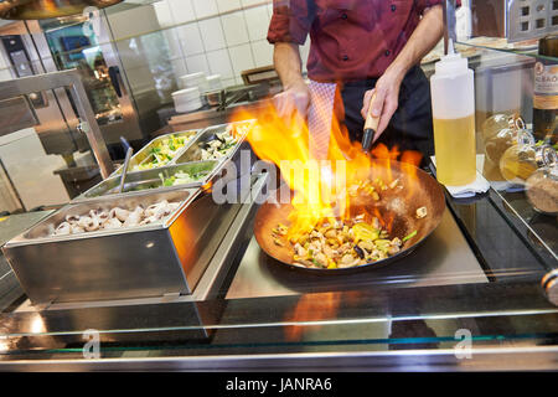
Is the width of the plastic squeeze bottle at x=454, y=119 above 9.8 centimetres?
No.
How long do you think the plastic squeeze bottle at x=454, y=119 is? No need to be exact. Don't use digits.
Twenty-four centimetres.
What distance separates the plastic squeeze bottle at x=454, y=119 from the camera? No need to be exact. Don't use digits.
Eighty-three centimetres.
What's the z-distance of the glass jar at x=506, y=142 from the camera? No need to be exact. Don't use digits.
Ninety-two centimetres.
